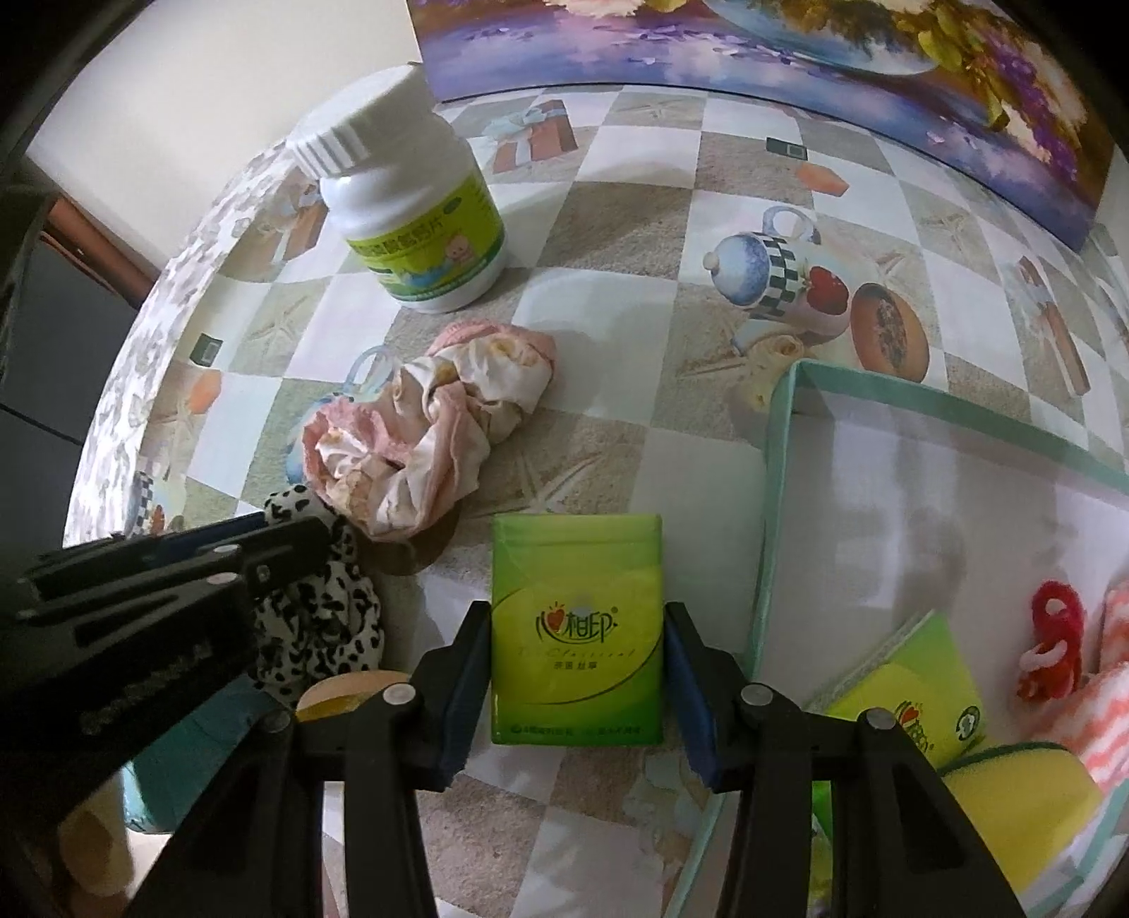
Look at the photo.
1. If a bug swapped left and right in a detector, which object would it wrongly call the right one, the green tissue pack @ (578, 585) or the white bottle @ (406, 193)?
the white bottle
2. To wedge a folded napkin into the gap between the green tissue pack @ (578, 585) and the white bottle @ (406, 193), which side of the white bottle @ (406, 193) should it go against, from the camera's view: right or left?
right
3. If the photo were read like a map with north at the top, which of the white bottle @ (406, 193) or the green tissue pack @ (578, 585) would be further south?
the green tissue pack
